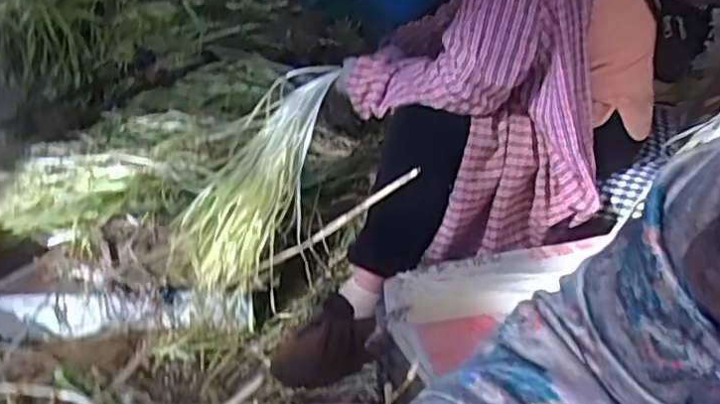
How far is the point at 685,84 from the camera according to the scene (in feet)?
4.349

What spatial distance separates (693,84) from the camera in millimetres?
1314

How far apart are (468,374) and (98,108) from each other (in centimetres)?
169.1

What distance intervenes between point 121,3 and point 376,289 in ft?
4.309

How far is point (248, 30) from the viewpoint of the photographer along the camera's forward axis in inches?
80.36

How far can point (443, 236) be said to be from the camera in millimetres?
1119

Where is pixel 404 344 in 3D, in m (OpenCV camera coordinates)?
(0.064, 0.203, 0.943)

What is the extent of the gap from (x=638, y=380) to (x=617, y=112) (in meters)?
0.923

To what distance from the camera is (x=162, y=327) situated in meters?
1.251

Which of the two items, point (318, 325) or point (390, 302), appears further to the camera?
point (318, 325)

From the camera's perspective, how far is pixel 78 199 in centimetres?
140.7

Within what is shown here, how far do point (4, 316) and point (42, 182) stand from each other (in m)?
0.343

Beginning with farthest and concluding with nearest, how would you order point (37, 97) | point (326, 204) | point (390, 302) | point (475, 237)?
point (37, 97) > point (326, 204) > point (475, 237) > point (390, 302)

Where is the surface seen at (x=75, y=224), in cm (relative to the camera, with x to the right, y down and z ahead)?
(-58.8, 4.7, 138.7)

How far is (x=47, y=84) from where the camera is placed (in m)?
1.954

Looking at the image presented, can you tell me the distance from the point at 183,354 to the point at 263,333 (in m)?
0.148

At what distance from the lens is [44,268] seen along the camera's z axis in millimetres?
1255

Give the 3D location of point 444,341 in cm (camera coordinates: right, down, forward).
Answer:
(11.9, 19.6, 92.9)

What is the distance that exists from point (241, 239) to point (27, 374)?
73.2 cm

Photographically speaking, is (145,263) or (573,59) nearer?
(573,59)

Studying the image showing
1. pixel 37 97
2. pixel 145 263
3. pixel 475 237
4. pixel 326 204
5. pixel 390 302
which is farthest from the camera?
pixel 37 97

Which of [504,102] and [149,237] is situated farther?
[149,237]

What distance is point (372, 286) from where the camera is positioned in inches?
45.51
